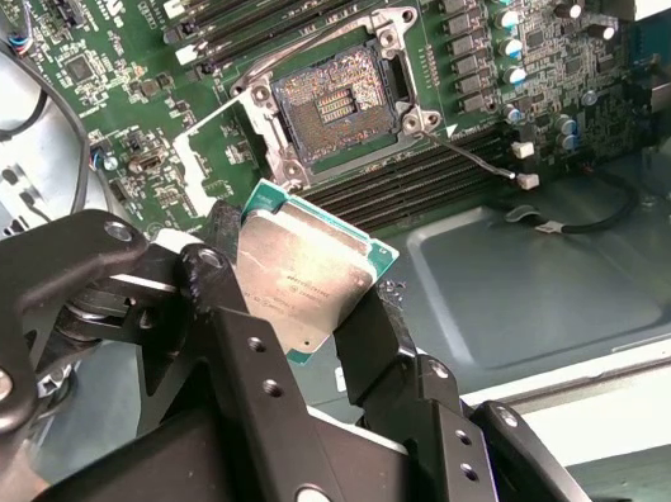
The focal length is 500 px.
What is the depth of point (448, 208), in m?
0.31
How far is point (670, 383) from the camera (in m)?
0.19
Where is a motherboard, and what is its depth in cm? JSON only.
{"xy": [326, 94], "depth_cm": 27.2}
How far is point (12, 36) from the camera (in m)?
0.25
